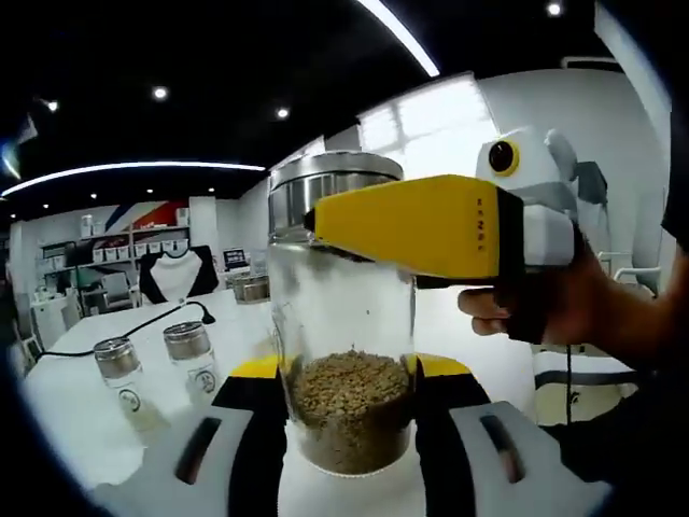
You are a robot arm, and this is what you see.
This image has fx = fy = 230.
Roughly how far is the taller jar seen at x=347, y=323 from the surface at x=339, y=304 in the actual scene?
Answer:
0.007 m.
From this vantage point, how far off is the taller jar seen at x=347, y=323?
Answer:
0.076 m.
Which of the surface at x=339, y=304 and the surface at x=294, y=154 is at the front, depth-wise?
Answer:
The surface at x=339, y=304.
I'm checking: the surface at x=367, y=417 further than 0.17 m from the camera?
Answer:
No.
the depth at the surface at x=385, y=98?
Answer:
2.438 m.
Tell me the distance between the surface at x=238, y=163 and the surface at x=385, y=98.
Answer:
2.680 m.
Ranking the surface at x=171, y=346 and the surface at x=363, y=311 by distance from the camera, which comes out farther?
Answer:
The surface at x=171, y=346.
